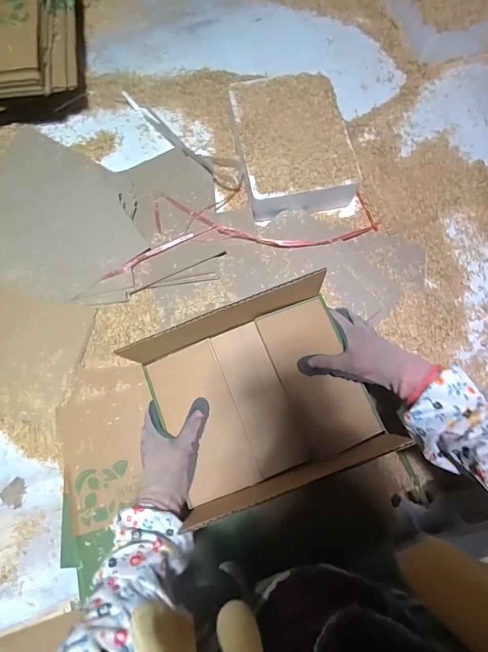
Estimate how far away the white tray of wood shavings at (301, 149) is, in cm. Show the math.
Edges: (283, 75), (311, 214)
Actual size ≈ 25.4 cm
Size in the image = √((311 − 283)² + (214 − 75)²) = 142 px
Focal length ≈ 380 px
Distance from the camera = focal length × actual size / size in the image = 380 × 25.4 / 142 = 68.0 cm
